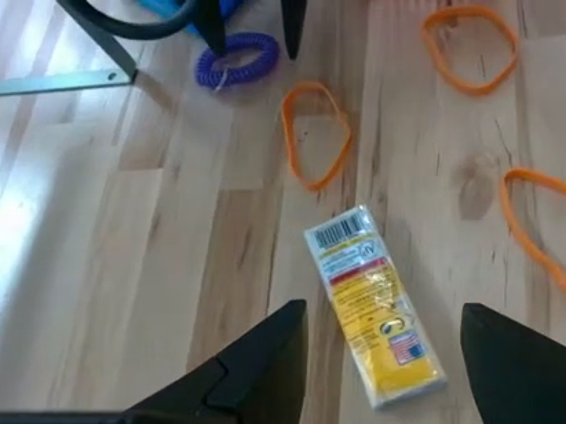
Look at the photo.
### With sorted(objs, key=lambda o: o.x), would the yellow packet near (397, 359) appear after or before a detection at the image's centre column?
After.

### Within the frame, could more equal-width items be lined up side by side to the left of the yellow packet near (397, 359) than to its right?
Yes.

